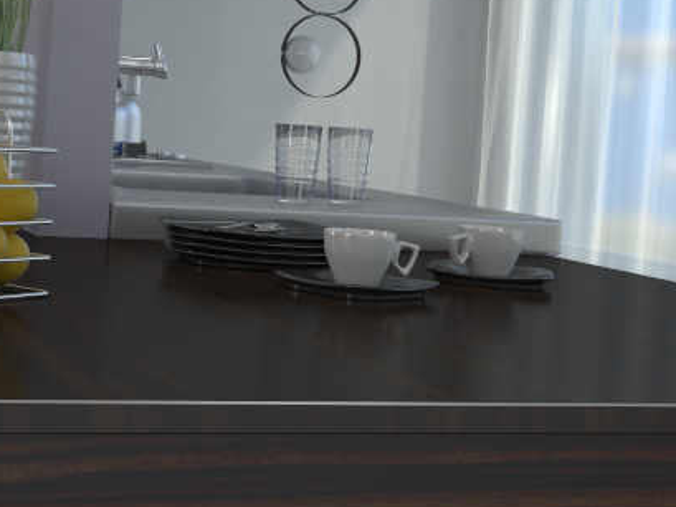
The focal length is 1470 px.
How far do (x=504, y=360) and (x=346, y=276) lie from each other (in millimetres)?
400

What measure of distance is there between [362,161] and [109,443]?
1405 mm

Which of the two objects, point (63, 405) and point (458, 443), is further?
point (458, 443)

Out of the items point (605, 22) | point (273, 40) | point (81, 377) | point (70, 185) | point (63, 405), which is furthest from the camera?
point (273, 40)

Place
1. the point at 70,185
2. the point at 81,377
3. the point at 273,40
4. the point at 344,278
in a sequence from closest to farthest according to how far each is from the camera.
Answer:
the point at 81,377 → the point at 344,278 → the point at 70,185 → the point at 273,40

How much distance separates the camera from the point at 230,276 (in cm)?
167

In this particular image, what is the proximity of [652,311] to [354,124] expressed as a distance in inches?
205

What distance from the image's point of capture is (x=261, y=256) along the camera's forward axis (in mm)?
1756

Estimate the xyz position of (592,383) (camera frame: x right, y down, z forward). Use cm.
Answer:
(19, 10, 115)

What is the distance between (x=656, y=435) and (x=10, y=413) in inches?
18.4

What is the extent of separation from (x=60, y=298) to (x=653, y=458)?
1.86ft

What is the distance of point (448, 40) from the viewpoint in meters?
6.97

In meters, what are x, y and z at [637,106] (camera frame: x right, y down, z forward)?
(1.14, -0.57, 5.80)

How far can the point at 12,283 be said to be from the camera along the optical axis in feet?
4.78

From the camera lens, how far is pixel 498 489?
3.43ft

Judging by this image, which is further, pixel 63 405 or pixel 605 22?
pixel 605 22

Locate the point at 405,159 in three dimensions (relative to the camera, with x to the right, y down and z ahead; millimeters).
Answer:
(313, -444, 6952)

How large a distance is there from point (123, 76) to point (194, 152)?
1.56 feet

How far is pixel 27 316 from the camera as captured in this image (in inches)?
48.9

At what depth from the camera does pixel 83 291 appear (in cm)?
144

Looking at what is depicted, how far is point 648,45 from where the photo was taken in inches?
227

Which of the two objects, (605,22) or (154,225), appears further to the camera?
(605,22)

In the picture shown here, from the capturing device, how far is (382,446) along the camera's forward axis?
1.00 meters
